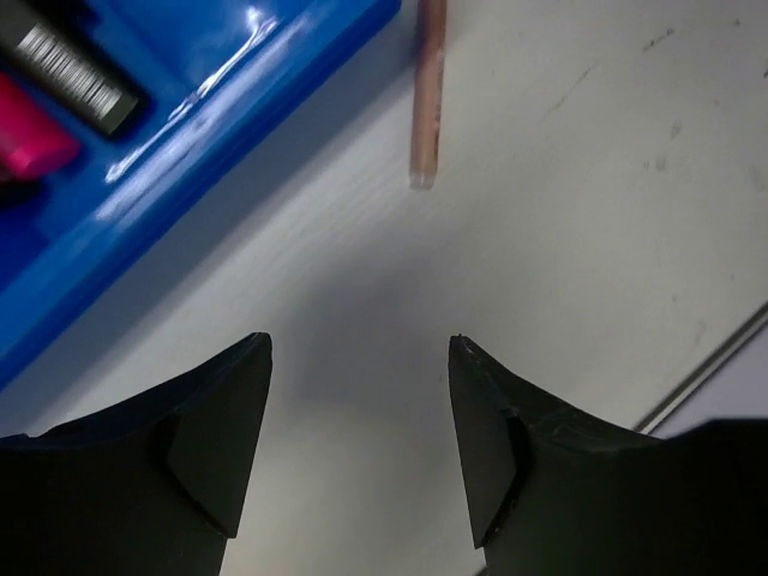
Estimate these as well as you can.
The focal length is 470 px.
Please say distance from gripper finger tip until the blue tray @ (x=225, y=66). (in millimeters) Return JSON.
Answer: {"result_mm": 120}
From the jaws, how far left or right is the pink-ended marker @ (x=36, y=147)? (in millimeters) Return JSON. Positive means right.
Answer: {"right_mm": -110}
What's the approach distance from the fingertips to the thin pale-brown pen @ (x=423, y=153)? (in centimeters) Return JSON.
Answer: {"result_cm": 8.6}
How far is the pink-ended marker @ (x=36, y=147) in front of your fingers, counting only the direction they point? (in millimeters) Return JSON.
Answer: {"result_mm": 56}
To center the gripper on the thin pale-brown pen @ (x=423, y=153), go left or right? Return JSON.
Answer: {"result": "right"}
